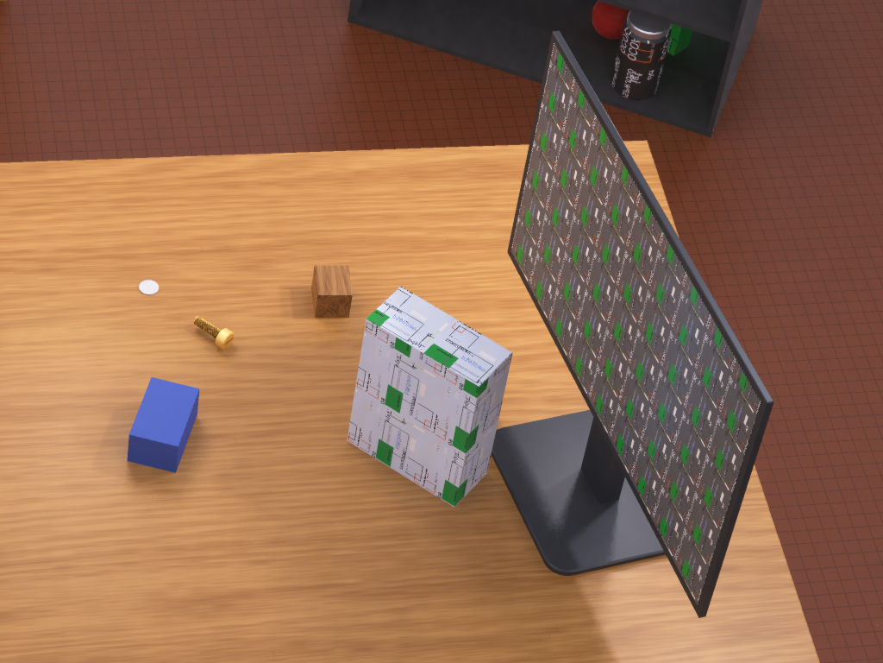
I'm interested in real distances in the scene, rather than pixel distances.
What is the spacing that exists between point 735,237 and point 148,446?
67.19 inches

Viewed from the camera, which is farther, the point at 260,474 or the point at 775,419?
the point at 775,419

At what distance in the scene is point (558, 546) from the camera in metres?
3.215

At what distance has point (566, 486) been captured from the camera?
327.7 centimetres

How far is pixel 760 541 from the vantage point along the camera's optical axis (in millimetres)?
3271

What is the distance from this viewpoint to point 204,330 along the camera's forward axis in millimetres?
3371

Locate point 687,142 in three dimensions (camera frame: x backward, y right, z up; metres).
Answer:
(-4.826, 0.415, 0.318)

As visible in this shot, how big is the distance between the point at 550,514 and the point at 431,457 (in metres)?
0.152

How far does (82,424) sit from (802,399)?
1537 millimetres

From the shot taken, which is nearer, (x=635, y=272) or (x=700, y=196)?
(x=635, y=272)

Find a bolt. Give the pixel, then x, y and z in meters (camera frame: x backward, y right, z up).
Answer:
[219, 335], at (-3.354, -0.260, -0.005)

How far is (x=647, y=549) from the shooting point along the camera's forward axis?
10.592 ft

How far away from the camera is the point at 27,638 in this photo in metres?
3.048

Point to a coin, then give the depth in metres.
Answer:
[148,287], 3.417 metres

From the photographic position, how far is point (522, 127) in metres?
4.800

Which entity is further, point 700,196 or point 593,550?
point 700,196

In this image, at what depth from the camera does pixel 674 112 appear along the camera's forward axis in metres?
4.860

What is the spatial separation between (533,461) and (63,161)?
72.3cm

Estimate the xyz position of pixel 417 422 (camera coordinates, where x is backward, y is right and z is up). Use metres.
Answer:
(-3.197, -0.026, -0.102)
